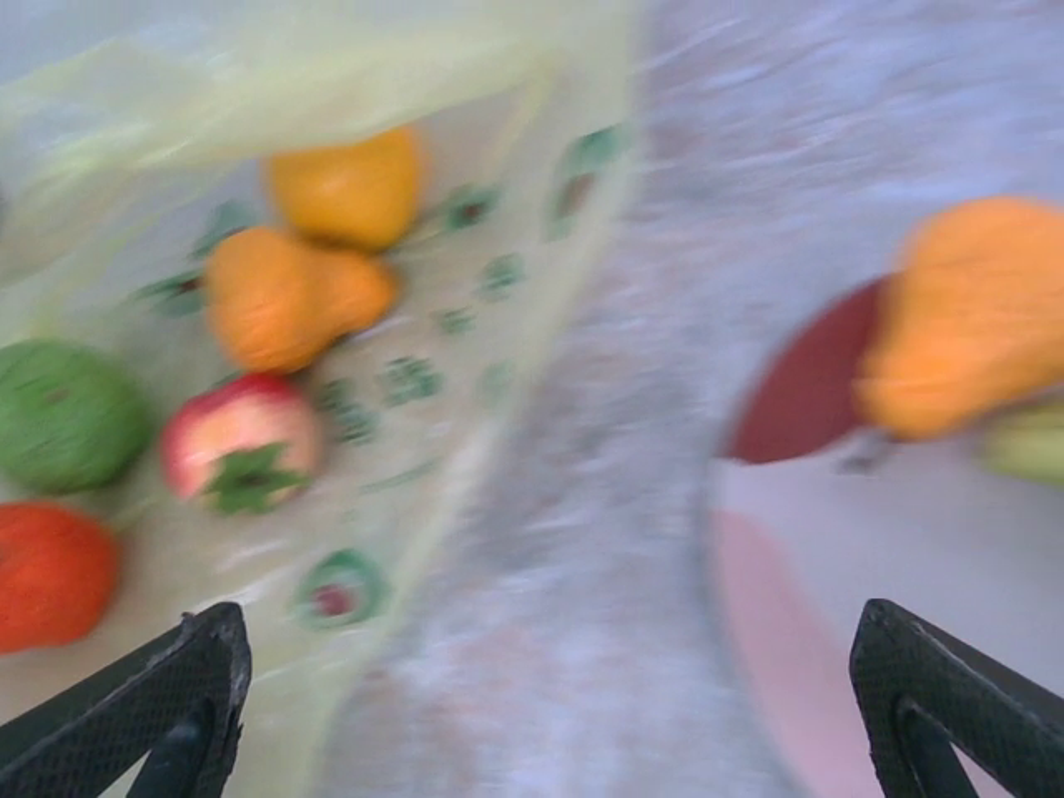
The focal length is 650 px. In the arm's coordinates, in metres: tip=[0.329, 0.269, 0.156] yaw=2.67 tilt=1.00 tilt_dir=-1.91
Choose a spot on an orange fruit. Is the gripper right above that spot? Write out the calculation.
Orange fruit: pixel (973, 316)
Where the gripper would land: (638, 717)
Offset right in the picture ≈ 0.118 m
Offset up in the picture ≈ 0.106 m
Picture right, in the arm's axes = (cos(yaw), sin(yaw)) = (cos(2.67), sin(2.67)) = (-0.891, 0.454)
Picture up, in the arm's axes = (-sin(yaw), cos(yaw)) = (-0.454, -0.891)
Move = offset right * picture right + offset up * picture up = 0.118 * (-0.891, 0.454) + 0.106 * (-0.454, -0.891) = (-0.153, -0.041) m
Target = tip + move = (0.329, 0.269) + (-0.153, -0.041) = (0.176, 0.228) m
Length of the move = sqrt((-0.153)^2 + (-0.041)^2) = 0.158 m
Lined up (within 0.02 m)? 0.158 >= 0.02, so no
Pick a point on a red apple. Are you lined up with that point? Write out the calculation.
Red apple: pixel (245, 441)
Where the gripper would land: (638, 717)
Offset right in the picture ≈ -0.138 m
Offset up in the picture ≈ 0.095 m
Picture right, in the arm's axes = (cos(yaw), sin(yaw)) = (cos(2.67), sin(2.67)) = (-0.891, 0.454)
Picture up, in the arm's axes = (-sin(yaw), cos(yaw)) = (-0.454, -0.891)
Move = offset right * picture right + offset up * picture up = -0.138 * (-0.891, 0.454) + 0.095 * (-0.454, -0.891) = (0.080, -0.147) m
Target = tip + move = (0.329, 0.269) + (0.080, -0.147) = (0.409, 0.122) m
Length of the move = sqrt(0.080^2 + (-0.147)^2) = 0.167 m
Lined up (within 0.02 m)? 0.167 >= 0.02, so no
